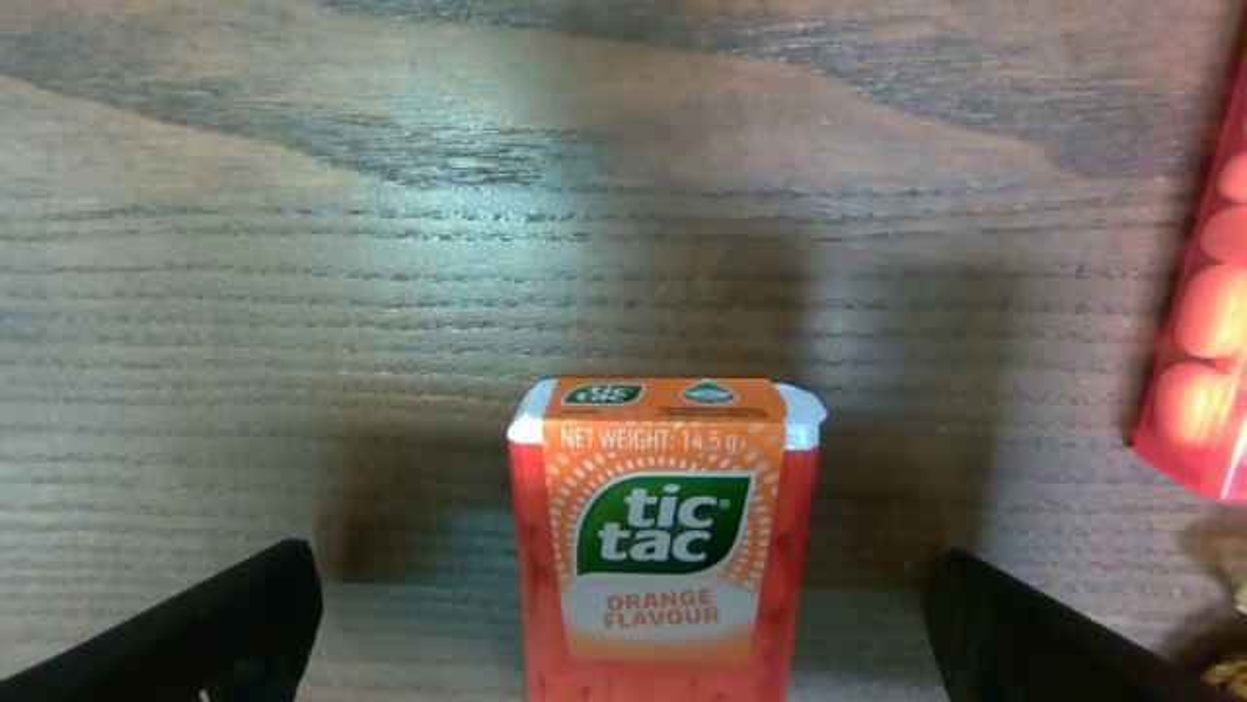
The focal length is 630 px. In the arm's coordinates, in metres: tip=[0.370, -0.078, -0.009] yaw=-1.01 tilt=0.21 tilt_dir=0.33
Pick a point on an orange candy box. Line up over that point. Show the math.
Orange candy box: pixel (671, 537)
Spot straight below the gripper: (611, 586)
Offset right in the picture ~ 0.008 m
Offset up in the picture ~ 0.016 m
Picture right, in the arm's axes = (cos(yaw), sin(yaw)) = (cos(-1.01), sin(-1.01)) = (0.532, -0.847)
Picture up, in the arm's axes = (-sin(yaw), cos(yaw)) = (0.847, 0.532)
Move = offset right * picture right + offset up * picture up = 0.008 * (0.532, -0.847) + 0.016 * (0.847, 0.532) = (0.018, 0.002) m
Goal = tip + move = (0.370, -0.078) + (0.018, 0.002) = (0.388, -0.076) m
Distance to move = sqrt(0.018**2 + 0.002**2) = 0.018 m
Lined up to begin with (within 0.02 m)? 0.018 < 0.02, so yes
